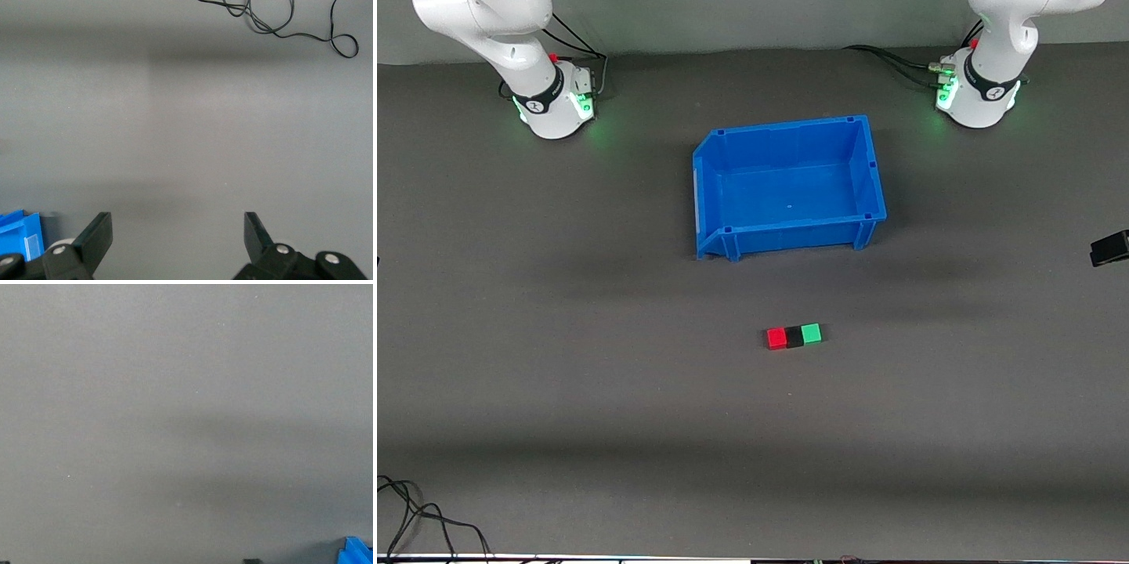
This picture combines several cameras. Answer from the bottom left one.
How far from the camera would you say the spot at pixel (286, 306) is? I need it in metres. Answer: Close to 0.493 m.
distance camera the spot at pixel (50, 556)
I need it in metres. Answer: 0.560 m, roughly.
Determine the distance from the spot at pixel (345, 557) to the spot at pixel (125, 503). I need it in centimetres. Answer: approx 31.5 cm
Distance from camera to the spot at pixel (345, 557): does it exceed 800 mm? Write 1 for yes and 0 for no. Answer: 0
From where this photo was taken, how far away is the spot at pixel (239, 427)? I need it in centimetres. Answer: About 52.7 cm from the camera.
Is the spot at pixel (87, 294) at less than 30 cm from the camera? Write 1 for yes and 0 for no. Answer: 0
